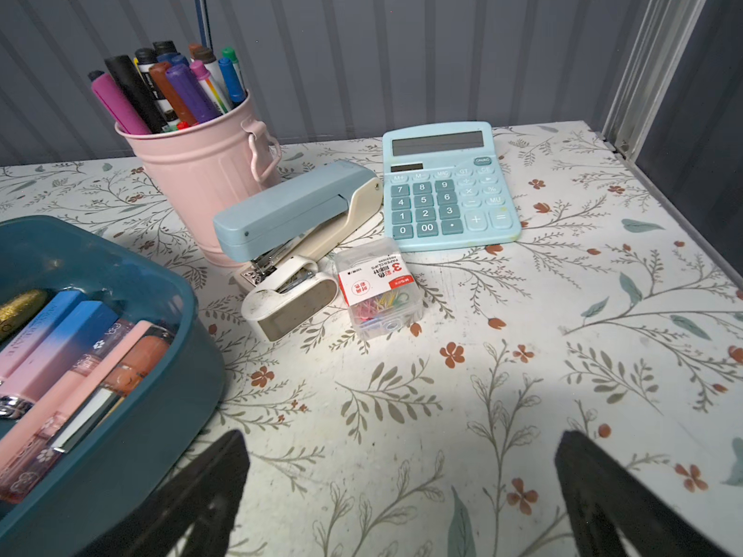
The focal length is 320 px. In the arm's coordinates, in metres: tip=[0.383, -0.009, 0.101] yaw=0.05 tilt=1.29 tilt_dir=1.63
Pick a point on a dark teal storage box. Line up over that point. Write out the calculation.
Dark teal storage box: at (111, 271)
Where the gripper would land: (419, 522)
Gap right in the picture ≈ -0.210 m
Gap up in the picture ≈ 0.125 m
Picture right, in the arm's axes = (cos(yaw), sin(yaw)) = (cos(0.05), sin(0.05)) = (0.999, 0.050)
Picture up, in the arm's axes = (-sin(yaw), cos(yaw)) = (-0.050, 0.999)
Move = gap right * picture right + gap up * picture up = -0.210 * (0.999, 0.050) + 0.125 * (-0.050, 0.999) = (-0.216, 0.114) m
New position = tip + move = (0.383, -0.009) + (-0.216, 0.114) = (0.167, 0.105) m
Distance to move = sqrt((-0.216)^2 + 0.114^2) = 0.244 m
Already lined up (within 0.02 m)? 0.244 >= 0.02, so no
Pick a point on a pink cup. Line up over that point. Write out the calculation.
Pink cup: at (211, 163)
Where the gripper would land: (419, 522)
Gap right in the picture ≈ -0.144 m
Gap up in the picture ≈ 0.182 m
Picture right, in the arm's axes = (cos(yaw), sin(yaw)) = (cos(0.05), sin(0.05)) = (0.999, 0.050)
Picture up, in the arm's axes = (-sin(yaw), cos(yaw)) = (-0.050, 0.999)
Move = gap right * picture right + gap up * picture up = -0.144 * (0.999, 0.050) + 0.182 * (-0.050, 0.999) = (-0.153, 0.175) m
New position = tip + move = (0.383, -0.009) + (-0.153, 0.175) = (0.230, 0.166) m
Distance to move = sqrt((-0.153)^2 + 0.175^2) = 0.232 m
Already lined up (within 0.02 m)? 0.232 >= 0.02, so no
